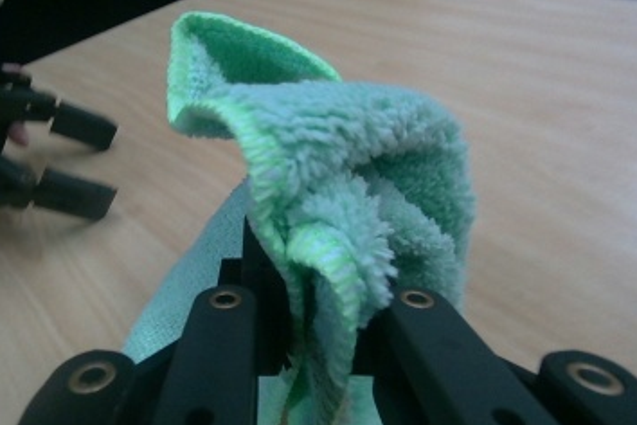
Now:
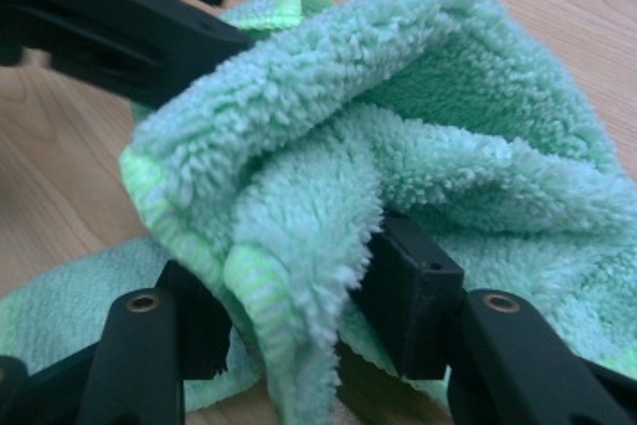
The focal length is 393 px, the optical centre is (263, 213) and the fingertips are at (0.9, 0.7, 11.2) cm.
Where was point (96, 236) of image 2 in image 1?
[65, 339]
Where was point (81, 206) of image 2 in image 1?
[56, 311]
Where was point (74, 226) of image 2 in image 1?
[49, 329]
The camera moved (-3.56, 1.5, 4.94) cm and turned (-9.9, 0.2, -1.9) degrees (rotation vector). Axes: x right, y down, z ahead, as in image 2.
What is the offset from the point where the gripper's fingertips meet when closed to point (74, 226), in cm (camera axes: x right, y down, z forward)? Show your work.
In image 1: (49, 329)
Lens distortion: small, but the shift is too small to rely on once the turn is undone
Estimated depth ≈ 14.4 cm
Right of the camera = (x − centre x) × depth ÷ focal length = (74 − 263) × 14.4 ÷ 393 = -6.9 cm
Down from the camera = (y − centre y) × depth ÷ focal length = (226 − 213) × 14.4 ÷ 393 = 0.5 cm
From the fingertips = (right, down, depth) − fingertips = (-6.9, 0.5, 14.4) − (0.9, 0.7, 11.2) = (-7.8, -0.2, 3.2) cm
Is that point where the fingertips would close? no
